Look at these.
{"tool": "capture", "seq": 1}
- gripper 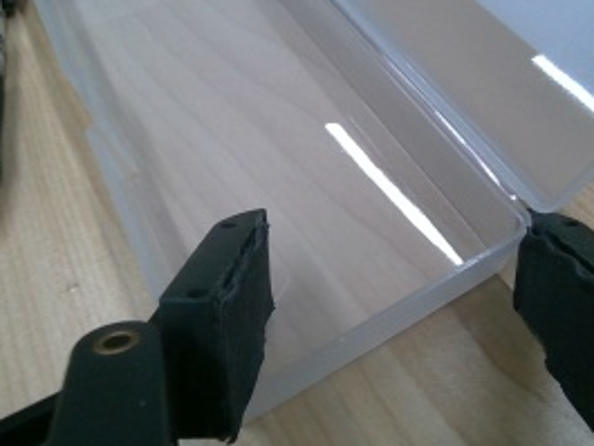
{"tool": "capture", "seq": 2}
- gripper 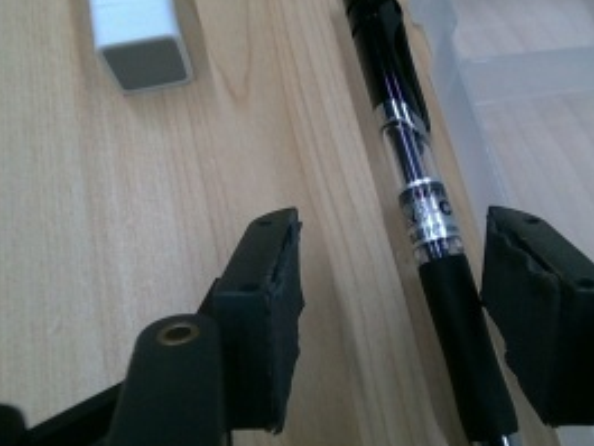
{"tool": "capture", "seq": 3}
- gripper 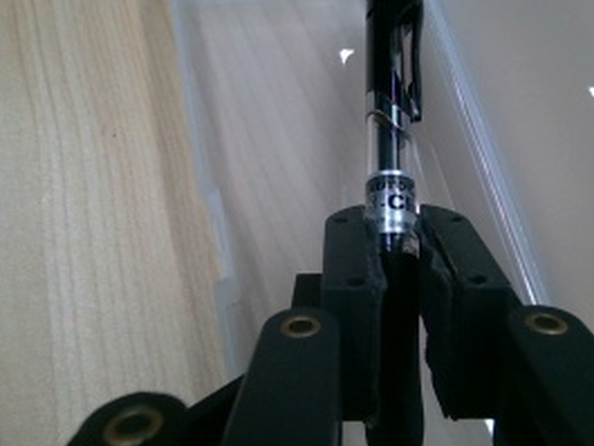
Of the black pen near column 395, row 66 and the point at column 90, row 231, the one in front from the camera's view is the black pen near column 395, row 66.
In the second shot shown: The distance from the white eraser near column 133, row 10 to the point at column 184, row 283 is 6.6 centimeters.
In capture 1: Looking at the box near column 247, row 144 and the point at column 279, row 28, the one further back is the point at column 279, row 28.
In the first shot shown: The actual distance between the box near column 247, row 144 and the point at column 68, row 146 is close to 5.5 centimeters.
